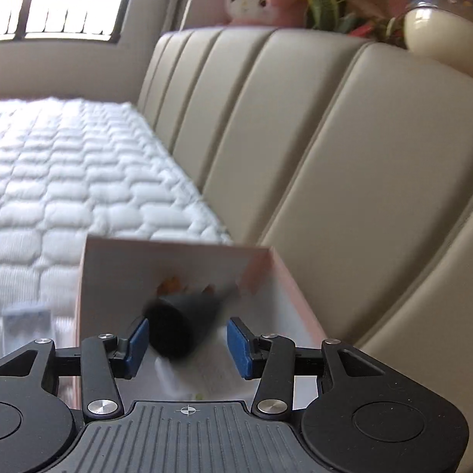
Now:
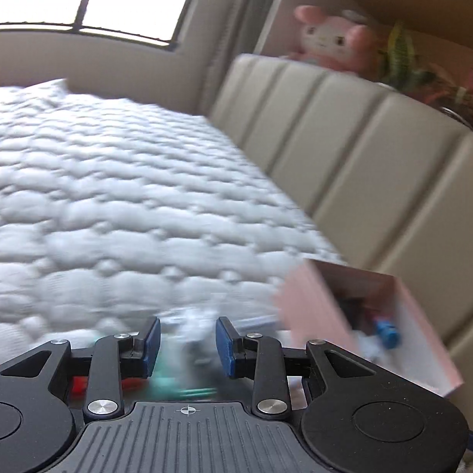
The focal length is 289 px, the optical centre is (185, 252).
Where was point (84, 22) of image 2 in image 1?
[28, 28]
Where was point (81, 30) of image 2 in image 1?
[25, 36]
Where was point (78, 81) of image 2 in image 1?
[23, 88]
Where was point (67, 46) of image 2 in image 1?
[13, 54]
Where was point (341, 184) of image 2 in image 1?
[224, 146]
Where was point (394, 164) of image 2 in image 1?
[273, 108]
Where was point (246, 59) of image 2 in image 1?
[165, 38]
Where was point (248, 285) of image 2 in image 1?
[55, 272]
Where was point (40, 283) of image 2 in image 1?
out of view
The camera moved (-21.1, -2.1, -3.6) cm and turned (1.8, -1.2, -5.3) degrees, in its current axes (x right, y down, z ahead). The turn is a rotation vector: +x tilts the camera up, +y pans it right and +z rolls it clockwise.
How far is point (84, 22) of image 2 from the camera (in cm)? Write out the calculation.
Match in image 1: (28, 28)
Lens distortion: too large to triangulate
Estimated depth ≈ 130.2 cm
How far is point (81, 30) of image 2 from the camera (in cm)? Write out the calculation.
Match in image 1: (25, 36)
Lens distortion: too large to triangulate
Estimated depth ≈ 133.2 cm
